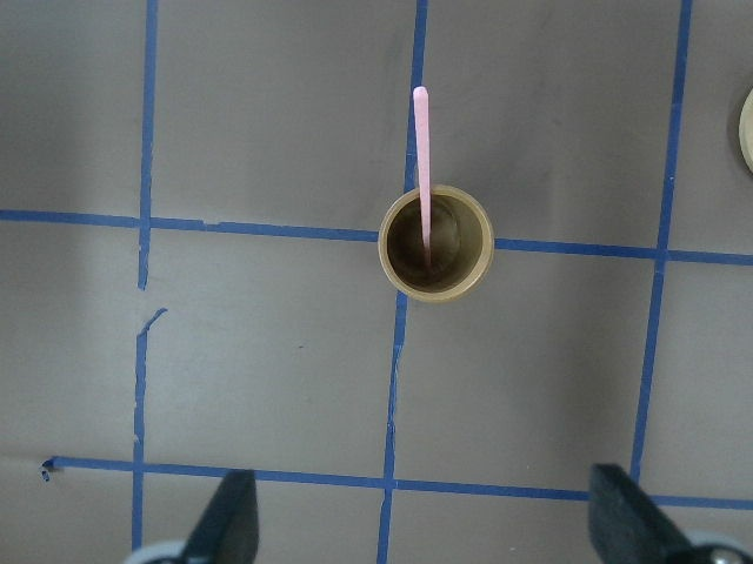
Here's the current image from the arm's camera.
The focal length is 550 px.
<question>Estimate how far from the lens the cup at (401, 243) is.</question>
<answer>Around 49.8 cm.</answer>
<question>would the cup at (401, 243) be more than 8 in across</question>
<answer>No.</answer>
